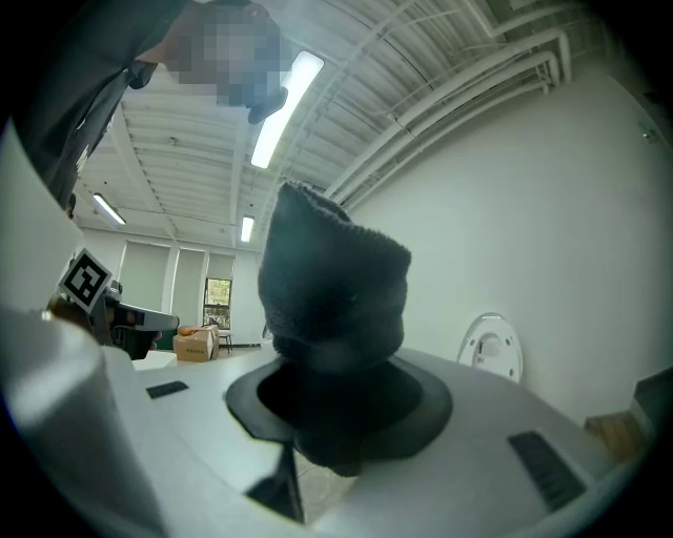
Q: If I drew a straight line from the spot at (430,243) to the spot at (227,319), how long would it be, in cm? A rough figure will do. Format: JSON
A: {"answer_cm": 477}
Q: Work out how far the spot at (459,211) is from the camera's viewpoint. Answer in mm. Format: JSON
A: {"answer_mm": 1049}
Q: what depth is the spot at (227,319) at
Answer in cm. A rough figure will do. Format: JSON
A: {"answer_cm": 361}
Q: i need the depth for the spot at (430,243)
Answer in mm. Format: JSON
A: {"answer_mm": 1243}
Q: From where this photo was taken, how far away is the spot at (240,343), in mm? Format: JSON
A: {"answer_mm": 3481}
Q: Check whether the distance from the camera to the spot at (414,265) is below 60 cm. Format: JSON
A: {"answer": false}
